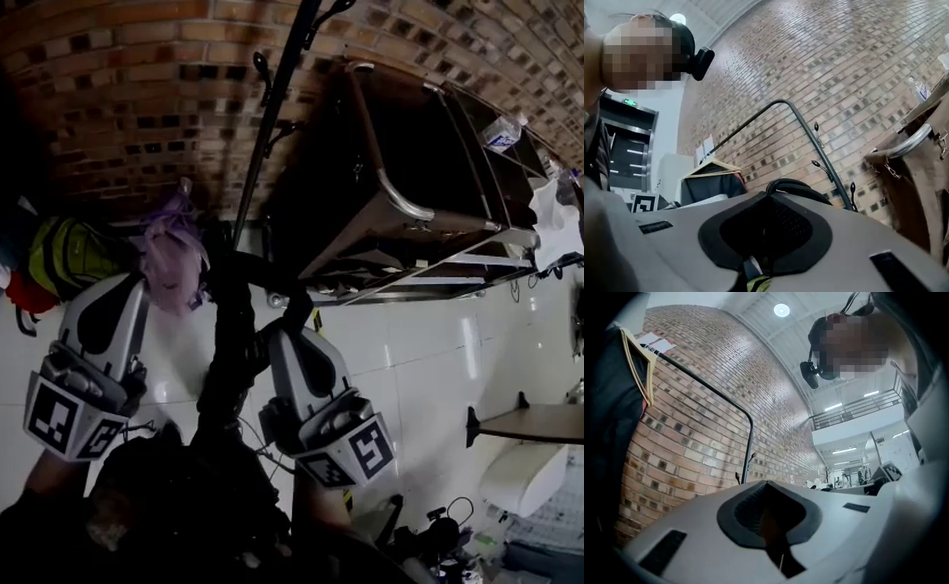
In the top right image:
A string stretched from pixel 763,126 to pixel 793,170 would measure 416 millimetres.
Looking at pixel 870,146 and pixel 828,96, the camera sits closer to pixel 870,146.
From the look of it, pixel 850,180 is 518 millimetres from the camera.
